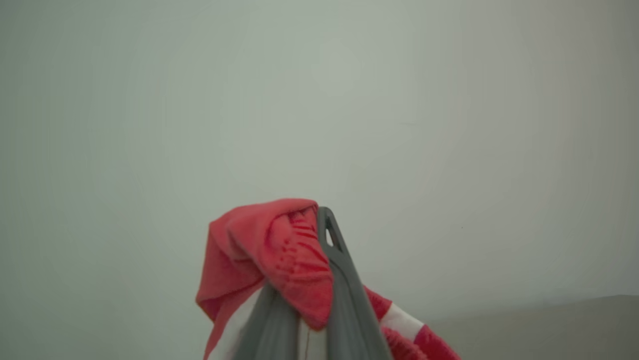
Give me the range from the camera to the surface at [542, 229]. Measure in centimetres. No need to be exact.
I'd say 72 cm.
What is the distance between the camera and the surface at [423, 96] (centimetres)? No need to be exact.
Looks like 65 cm.
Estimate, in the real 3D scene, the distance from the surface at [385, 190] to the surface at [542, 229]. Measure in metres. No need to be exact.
~0.52 m
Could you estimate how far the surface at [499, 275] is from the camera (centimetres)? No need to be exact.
The depth is 71 cm.
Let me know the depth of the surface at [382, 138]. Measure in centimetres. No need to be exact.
The surface at [382, 138] sits about 66 cm away.
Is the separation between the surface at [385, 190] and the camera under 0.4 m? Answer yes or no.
No.
